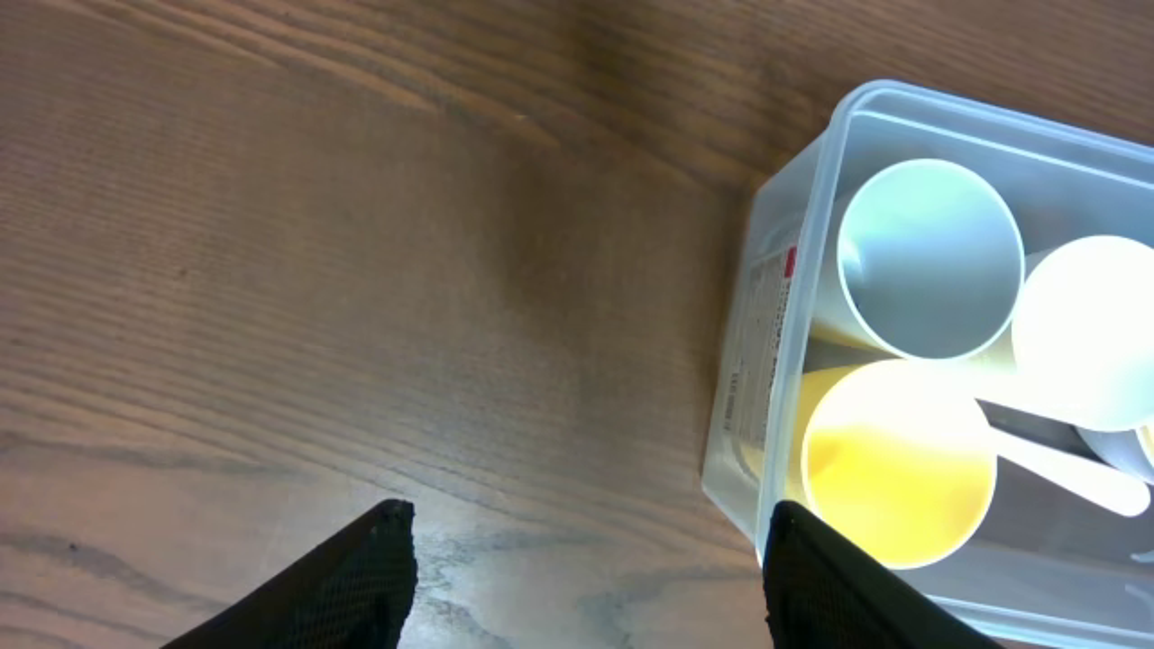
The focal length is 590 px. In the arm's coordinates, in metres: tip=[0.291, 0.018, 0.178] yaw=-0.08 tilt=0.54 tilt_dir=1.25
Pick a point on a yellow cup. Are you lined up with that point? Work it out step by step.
Yellow cup: at (891, 457)
Spot straight below the gripper: (520, 423)
Error right in the image ≈ 0.157 m
Error up in the image ≈ -0.010 m
Image right, in the arm's axes = (cos(yaw), sin(yaw)) = (cos(-0.08), sin(-0.08)) = (0.997, -0.080)
Image up, in the arm's axes = (-sin(yaw), cos(yaw)) = (0.080, 0.997)
Move = error right · image right + error up · image up = 0.157 · (0.997, -0.080) + (-0.010) · (0.080, 0.997) = (0.156, -0.023) m
New position = tip + move = (0.291, 0.018) + (0.156, -0.023) = (0.447, -0.005) m
Distance to move = √(0.156² + (-0.023)²) = 0.158 m
Lined up (within 0.02 m)? 0.158 ≥ 0.02, so no
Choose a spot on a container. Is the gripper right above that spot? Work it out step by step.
Container: at (1048, 579)
Spot straight below the gripper: (520, 423)
Error right in the image ≈ 0.284 m
Error up in the image ≈ -0.085 m
Image right, in the arm's axes = (cos(yaw), sin(yaw)) = (cos(-0.08), sin(-0.08)) = (0.997, -0.080)
Image up, in the arm's axes = (-sin(yaw), cos(yaw)) = (0.080, 0.997)
Move = error right · image right + error up · image up = 0.284 · (0.997, -0.080) + (-0.085) · (0.080, 0.997) = (0.276, -0.107) m
New position = tip + move = (0.291, 0.018) + (0.276, -0.107) = (0.567, -0.089) m
Distance to move = √(0.276² + (-0.107)²) = 0.296 m
Lined up (within 0.02 m)? 0.296 ≥ 0.02, so no
